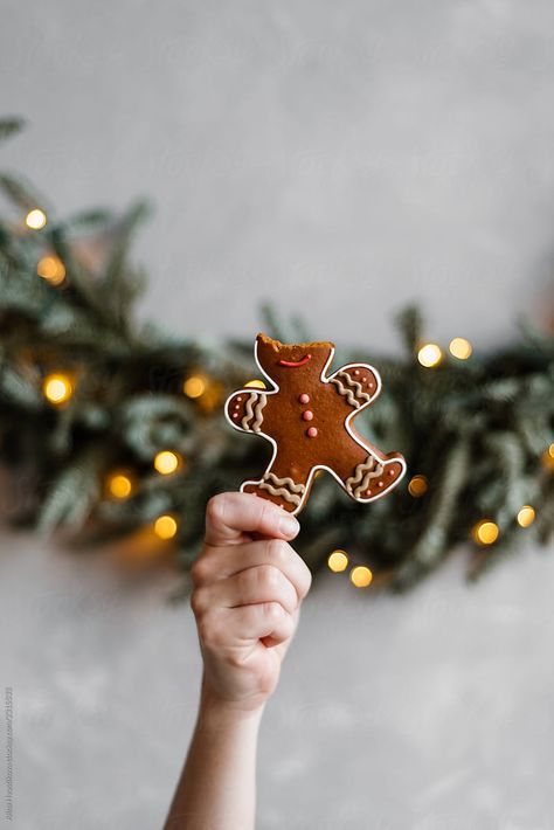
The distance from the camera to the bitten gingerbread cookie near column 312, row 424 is 68 cm.
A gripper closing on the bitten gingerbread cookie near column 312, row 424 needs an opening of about 9 cm.
